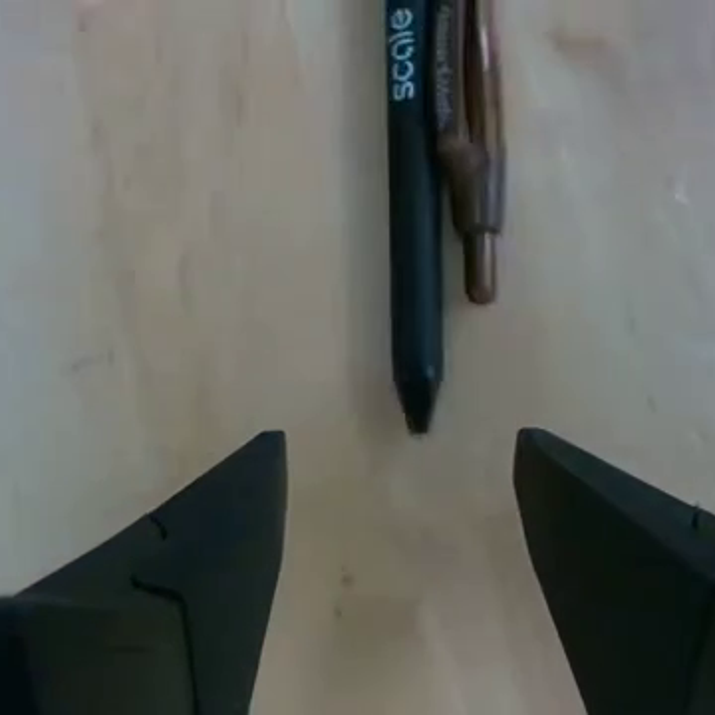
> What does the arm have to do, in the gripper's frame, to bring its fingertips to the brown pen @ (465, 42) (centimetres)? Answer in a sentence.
The fingertips will meet the brown pen after a gripper-frame move of 1.1 cm right, 6.9 cm up and 4.4 cm forward.
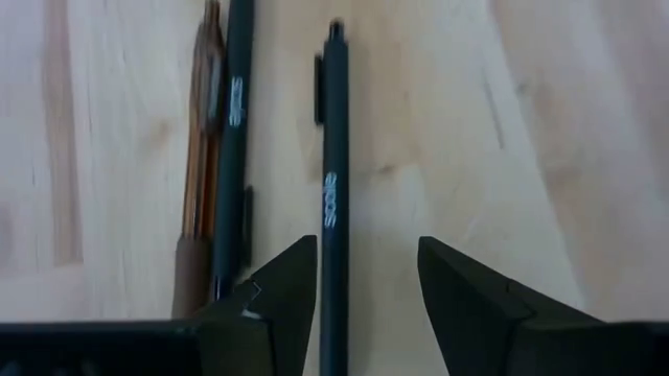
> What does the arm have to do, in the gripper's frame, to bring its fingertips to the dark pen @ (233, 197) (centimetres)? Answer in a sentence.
The fingertips will meet the dark pen @ (233, 197) after a gripper-frame move of 4.8 cm left, 1.1 cm up and 1.9 cm forward.
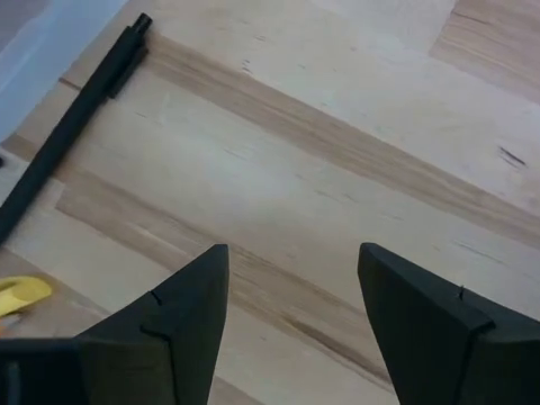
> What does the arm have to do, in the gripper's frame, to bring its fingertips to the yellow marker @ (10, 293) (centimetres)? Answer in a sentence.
The fingertips will meet the yellow marker @ (10, 293) after a gripper-frame move of 13.4 cm left, 4.6 cm down and 5.2 cm forward.
